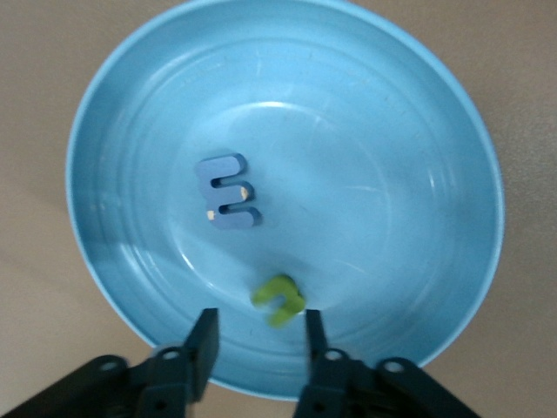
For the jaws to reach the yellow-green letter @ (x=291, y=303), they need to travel 0.02 meters to the right, 0.01 meters up and 0.02 meters forward.
